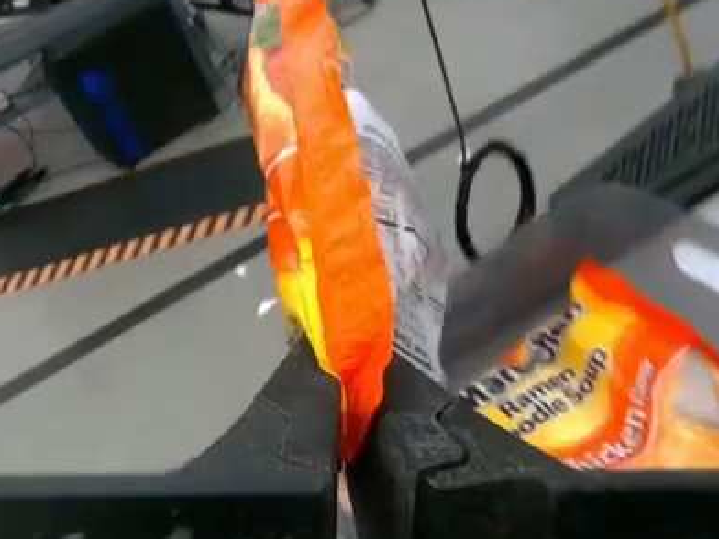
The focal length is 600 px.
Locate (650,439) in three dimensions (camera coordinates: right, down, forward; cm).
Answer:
(10.3, 6.1, 22.7)

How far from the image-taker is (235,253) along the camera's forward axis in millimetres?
1652

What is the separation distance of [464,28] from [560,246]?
2.047 metres

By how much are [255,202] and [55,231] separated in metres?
0.769

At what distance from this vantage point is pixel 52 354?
156.5 centimetres

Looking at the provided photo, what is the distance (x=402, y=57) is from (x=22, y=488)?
2.216 m

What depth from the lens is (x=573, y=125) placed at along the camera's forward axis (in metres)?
1.654

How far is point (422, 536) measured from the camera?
0.063 meters

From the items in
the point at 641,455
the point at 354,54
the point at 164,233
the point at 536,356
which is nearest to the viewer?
the point at 641,455

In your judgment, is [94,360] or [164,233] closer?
[94,360]

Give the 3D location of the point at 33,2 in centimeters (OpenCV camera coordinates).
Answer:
(-133.3, -109.6, 224.9)

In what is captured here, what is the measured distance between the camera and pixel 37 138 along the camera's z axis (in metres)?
2.432

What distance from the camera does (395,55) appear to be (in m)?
2.132

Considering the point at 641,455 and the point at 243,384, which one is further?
the point at 243,384

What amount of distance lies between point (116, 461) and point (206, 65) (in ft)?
4.719

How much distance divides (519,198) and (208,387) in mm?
847

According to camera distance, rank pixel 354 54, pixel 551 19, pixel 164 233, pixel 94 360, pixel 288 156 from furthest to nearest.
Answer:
pixel 354 54 > pixel 551 19 > pixel 164 233 > pixel 94 360 > pixel 288 156

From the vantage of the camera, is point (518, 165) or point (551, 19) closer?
point (518, 165)

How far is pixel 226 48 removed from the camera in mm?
2357

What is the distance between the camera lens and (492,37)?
2024 mm

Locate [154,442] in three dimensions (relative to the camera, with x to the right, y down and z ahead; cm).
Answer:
(-46.3, 39.2, 130.5)

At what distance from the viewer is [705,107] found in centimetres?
39.1

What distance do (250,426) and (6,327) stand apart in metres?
1.950
